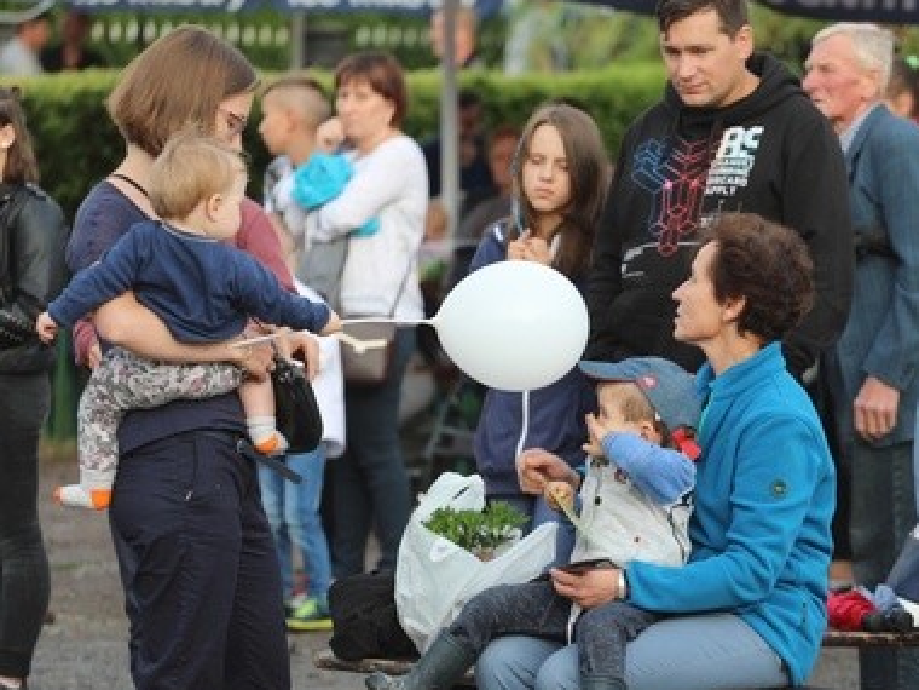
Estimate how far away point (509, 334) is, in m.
12.937
